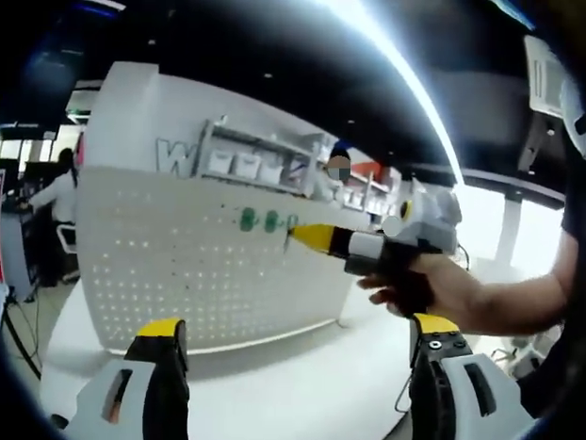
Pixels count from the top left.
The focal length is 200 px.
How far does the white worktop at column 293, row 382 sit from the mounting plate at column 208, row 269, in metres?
0.299

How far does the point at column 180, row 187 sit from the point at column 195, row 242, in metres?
0.097

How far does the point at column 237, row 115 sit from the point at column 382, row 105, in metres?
2.156

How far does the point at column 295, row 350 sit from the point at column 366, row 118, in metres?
3.409

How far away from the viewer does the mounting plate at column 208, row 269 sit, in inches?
13.2

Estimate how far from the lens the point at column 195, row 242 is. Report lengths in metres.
0.312

